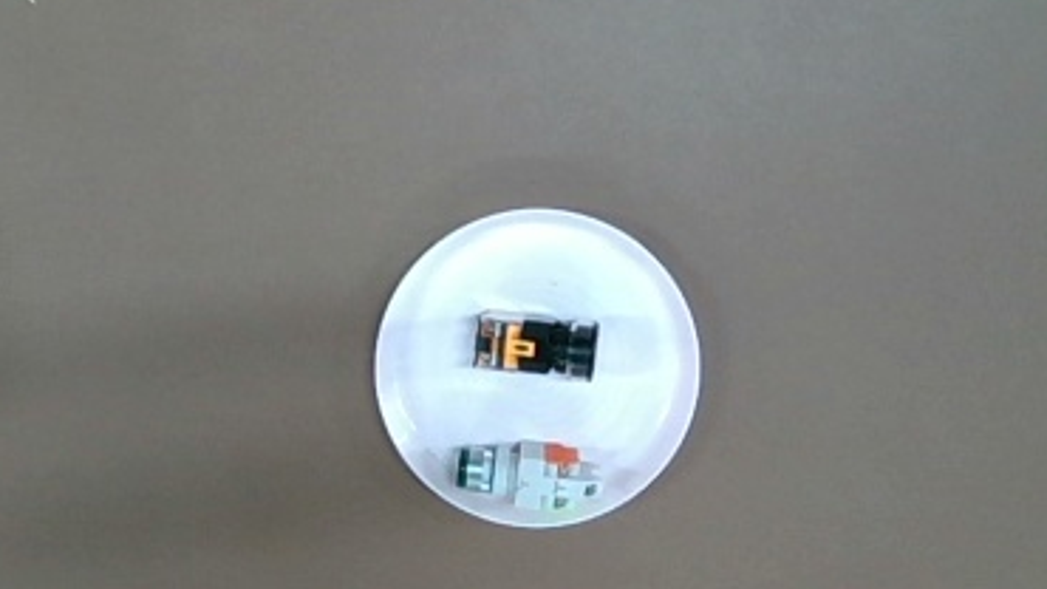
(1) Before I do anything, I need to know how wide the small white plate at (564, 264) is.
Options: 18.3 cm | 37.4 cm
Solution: 18.3 cm
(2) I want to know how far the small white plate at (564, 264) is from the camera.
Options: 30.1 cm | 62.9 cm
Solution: 62.9 cm
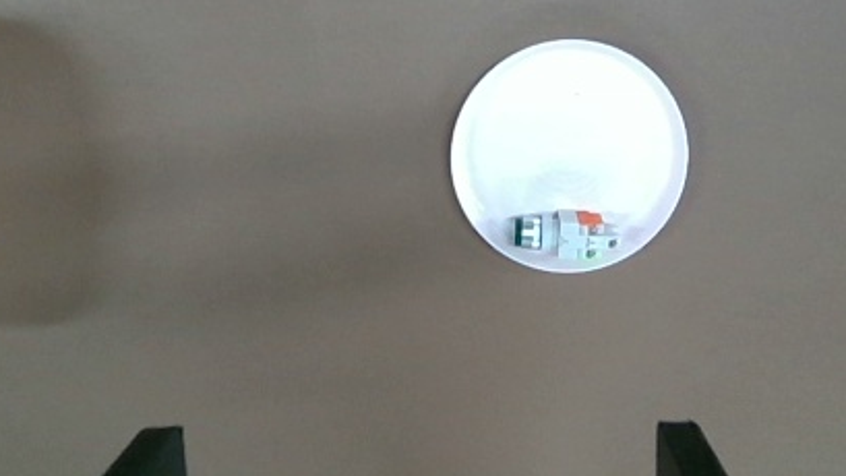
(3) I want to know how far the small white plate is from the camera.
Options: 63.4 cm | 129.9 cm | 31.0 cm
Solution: 63.4 cm
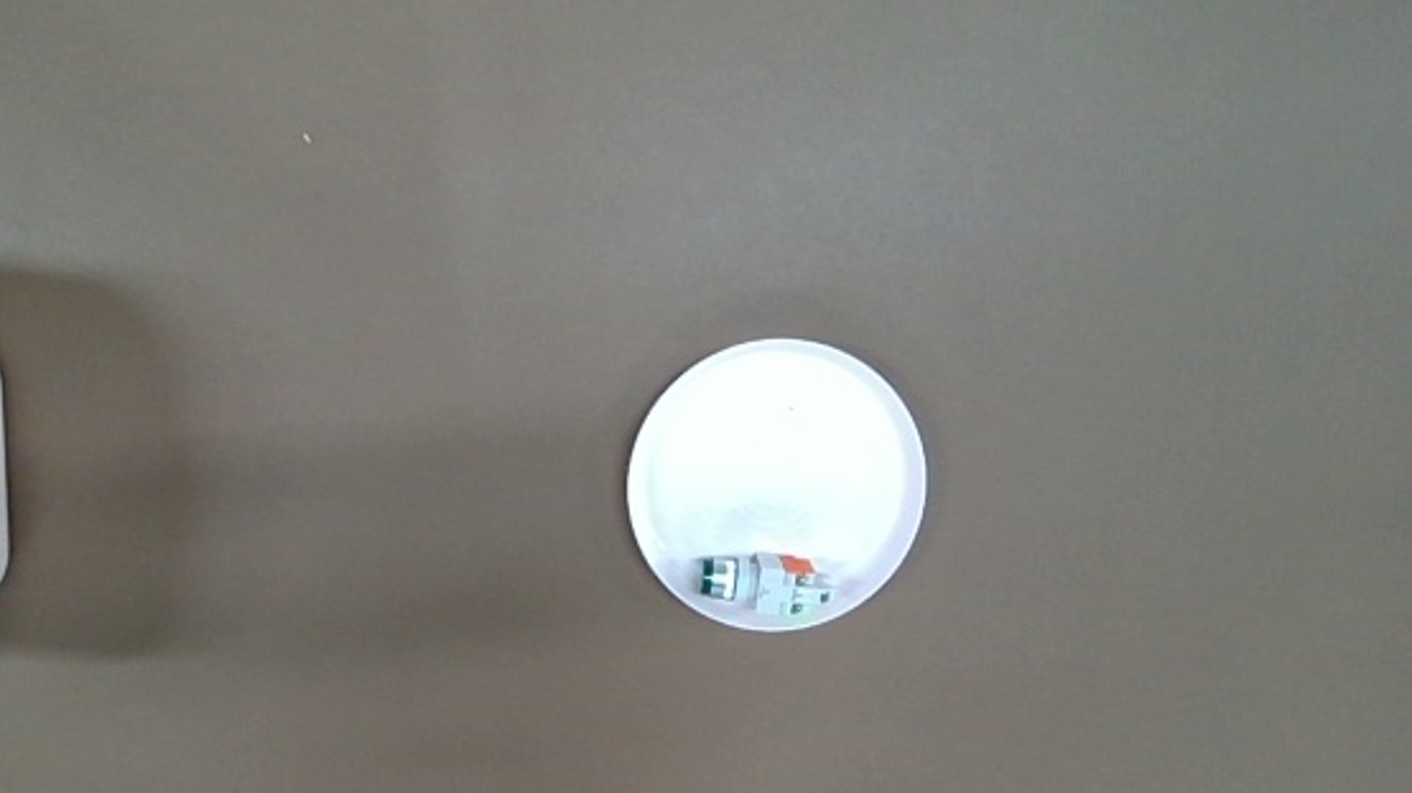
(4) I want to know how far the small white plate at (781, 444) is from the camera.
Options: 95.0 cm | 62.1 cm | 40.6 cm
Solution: 62.1 cm
